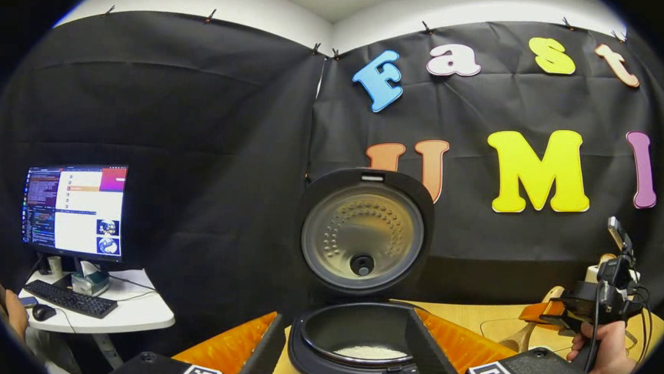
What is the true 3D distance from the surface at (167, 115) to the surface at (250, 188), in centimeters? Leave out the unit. 45.3
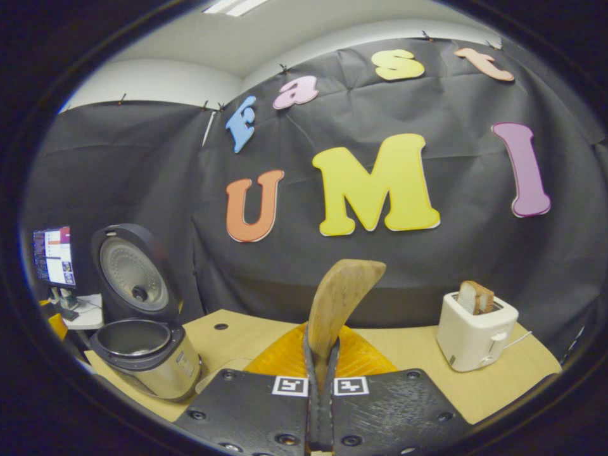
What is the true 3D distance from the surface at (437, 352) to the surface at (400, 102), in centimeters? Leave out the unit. 82.6
